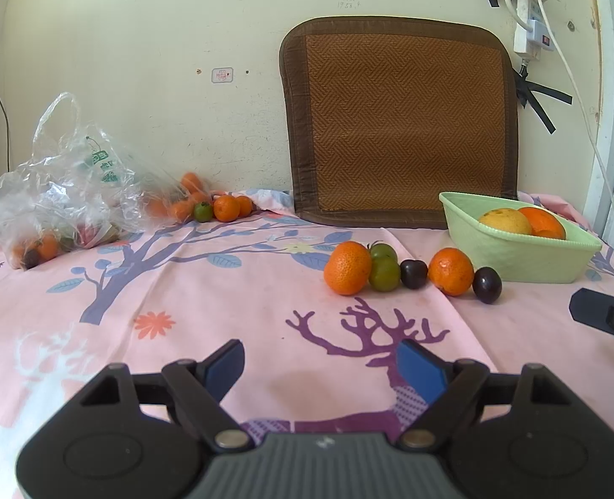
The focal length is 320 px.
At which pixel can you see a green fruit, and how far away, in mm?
[202,213], 424 mm

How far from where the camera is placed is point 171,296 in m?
0.240

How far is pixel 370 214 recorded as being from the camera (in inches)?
16.94

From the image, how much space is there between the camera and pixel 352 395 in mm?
154

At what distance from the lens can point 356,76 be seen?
41.8 cm

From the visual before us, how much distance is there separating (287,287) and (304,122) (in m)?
0.296

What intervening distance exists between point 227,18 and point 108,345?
473mm

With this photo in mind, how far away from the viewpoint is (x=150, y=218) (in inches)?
14.31

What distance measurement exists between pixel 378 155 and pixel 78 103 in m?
0.546

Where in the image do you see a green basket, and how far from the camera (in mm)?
(529, 255), 242 mm

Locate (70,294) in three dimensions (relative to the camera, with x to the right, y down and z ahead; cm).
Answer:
(-22.6, 3.8, 23.6)

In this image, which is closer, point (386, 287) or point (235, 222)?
point (386, 287)

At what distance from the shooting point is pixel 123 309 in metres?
0.219

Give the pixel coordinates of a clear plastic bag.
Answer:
(59,200)

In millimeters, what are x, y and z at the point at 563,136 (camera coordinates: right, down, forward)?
(508, -243, 447)

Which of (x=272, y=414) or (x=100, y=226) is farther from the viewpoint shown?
(x=100, y=226)

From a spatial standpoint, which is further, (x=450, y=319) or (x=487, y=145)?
(x=487, y=145)

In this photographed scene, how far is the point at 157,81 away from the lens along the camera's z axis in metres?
0.421

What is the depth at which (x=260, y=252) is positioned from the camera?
0.323 metres

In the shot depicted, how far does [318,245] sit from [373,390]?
0.204m

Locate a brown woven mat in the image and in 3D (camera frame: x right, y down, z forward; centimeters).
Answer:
(402,120), at (14.4, -20.1, 44.2)

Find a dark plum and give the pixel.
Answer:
(414, 273)
